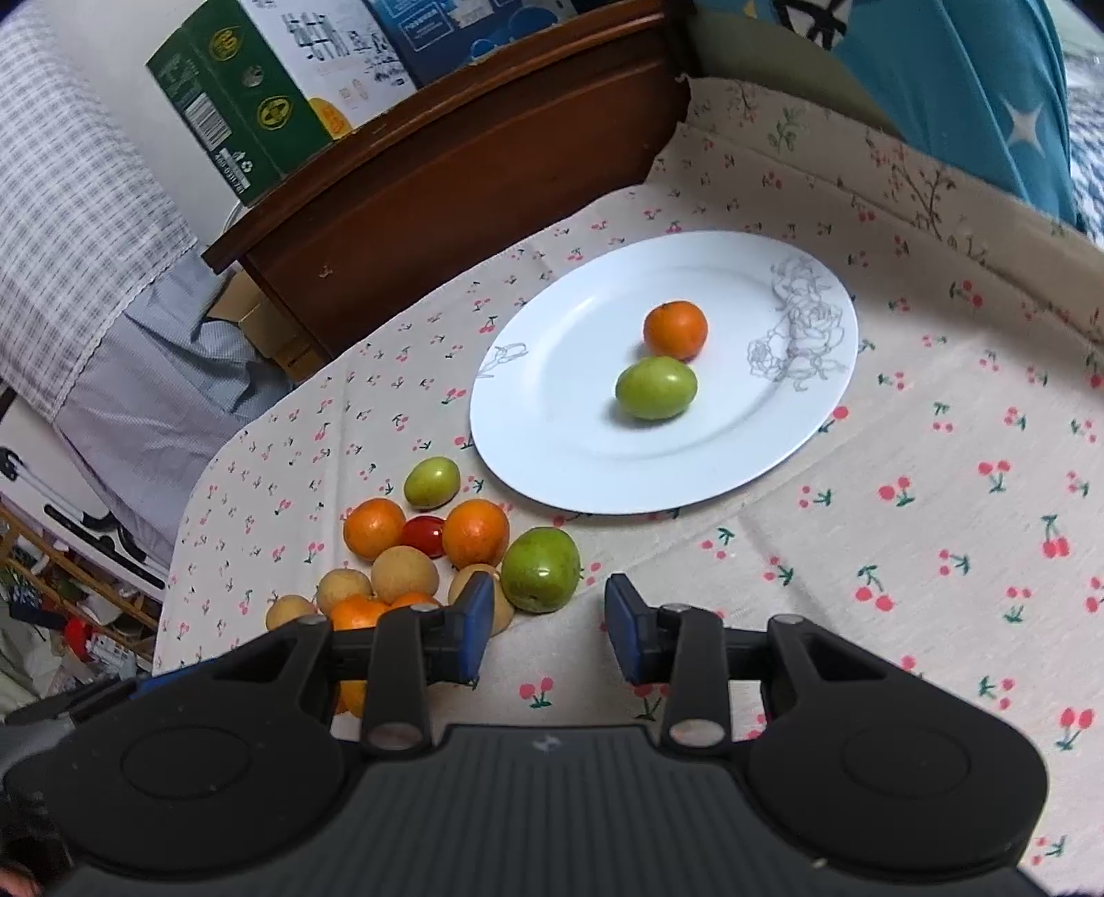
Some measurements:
the red tomato located at (423, 530) is the destination; in depth from the camera, the cardboard box located at (435, 35) goes closer
As the camera sees it, getting the cardboard box located at (435, 35) to the white plate located at (776, 362) takes a move of 9.7 inches to the right, 19.3 inches down and 9.7 inches back.
the location of the green fruit located at (538, 574) relative to the white plate located at (776, 362), in camera left/right, up/down, forward/back: 4.3 inches to the left, 3.4 inches down and 1.4 inches back
Toward the cardboard box located at (435, 35), the red tomato located at (423, 530) must move in the image in this vertical direction: up.
